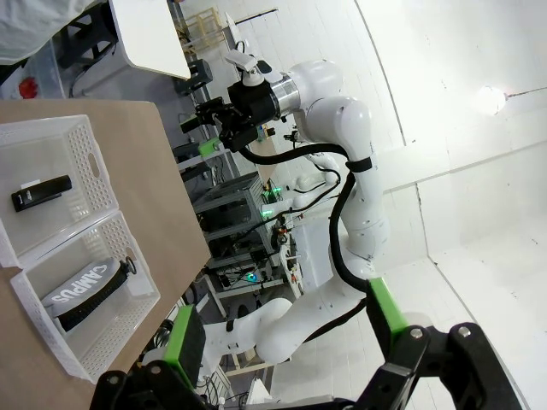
Operator: What's the distance to point x=291, y=374 from the camera position?
Robot: Somewhere near 3.39 m.
Operator: Identify whichever of point x=44, y=194 and point x=396, y=141 lies farther from the camera.
Robot: That's point x=396, y=141.
Operator: Which is more close to camera, point x=441, y=237 or point x=212, y=14?
Robot: Point x=212, y=14, I think.
Operator: dist point x=441, y=237 to point x=44, y=194?
Robot: They're about 4.70 m apart.
